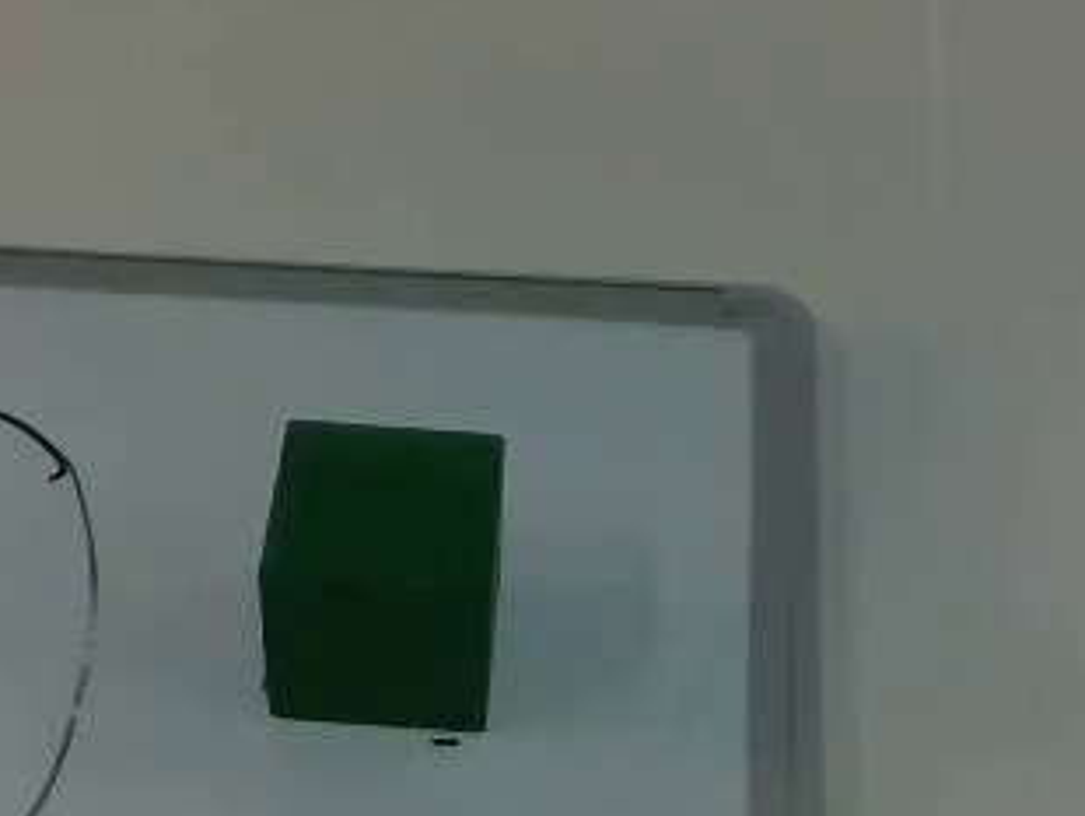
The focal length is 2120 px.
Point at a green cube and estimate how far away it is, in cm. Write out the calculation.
Location: (383, 569)
Endpoints: (368, 724), (390, 427)
Size in the image = √((390 − 368)² + (724 − 427)²) = 298 px
Actual size ≈ 6.7 cm
Distance = focal length × actual size / size in the image = 2120 × 6.7 / 298 = 47.7 cm
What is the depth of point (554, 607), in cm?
51.6
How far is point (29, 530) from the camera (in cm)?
53.5
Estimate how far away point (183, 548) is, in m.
0.53
